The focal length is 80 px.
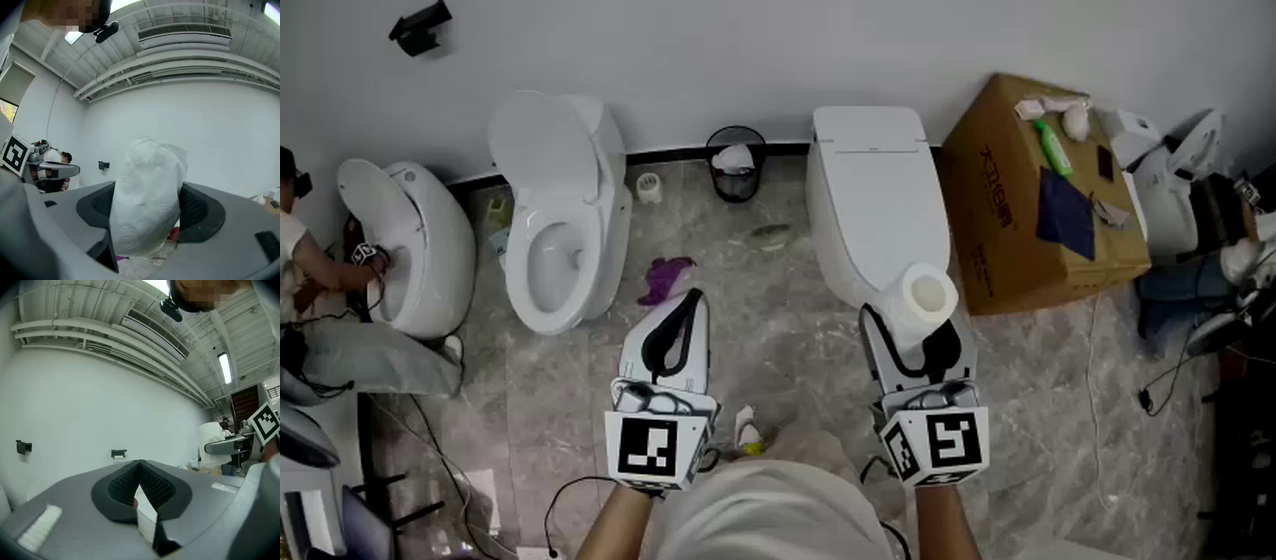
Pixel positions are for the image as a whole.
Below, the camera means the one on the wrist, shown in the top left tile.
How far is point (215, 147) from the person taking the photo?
0.731 m

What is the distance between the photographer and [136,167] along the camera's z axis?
0.288 feet

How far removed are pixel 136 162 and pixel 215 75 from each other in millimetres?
1796

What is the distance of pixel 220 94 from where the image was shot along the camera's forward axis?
77.5 cm

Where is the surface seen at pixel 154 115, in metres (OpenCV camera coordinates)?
(0.198, -0.353, 1.153)

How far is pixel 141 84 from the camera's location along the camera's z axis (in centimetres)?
128.0

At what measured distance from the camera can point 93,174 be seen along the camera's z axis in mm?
1439

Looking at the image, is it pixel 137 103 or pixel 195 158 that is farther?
pixel 137 103

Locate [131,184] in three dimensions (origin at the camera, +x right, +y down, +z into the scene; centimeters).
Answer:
(-1.0, 4.7, 8.3)

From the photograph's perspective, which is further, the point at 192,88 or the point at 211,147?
the point at 192,88

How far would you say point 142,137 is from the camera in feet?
3.791

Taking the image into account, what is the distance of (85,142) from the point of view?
174.4 cm

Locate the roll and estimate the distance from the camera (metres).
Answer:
(146, 202), 0.071 metres

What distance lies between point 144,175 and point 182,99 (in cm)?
126.7

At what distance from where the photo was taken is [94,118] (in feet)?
5.818

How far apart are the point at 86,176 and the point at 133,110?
64.12 inches

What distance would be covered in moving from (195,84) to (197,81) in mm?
76

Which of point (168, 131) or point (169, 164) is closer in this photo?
point (169, 164)
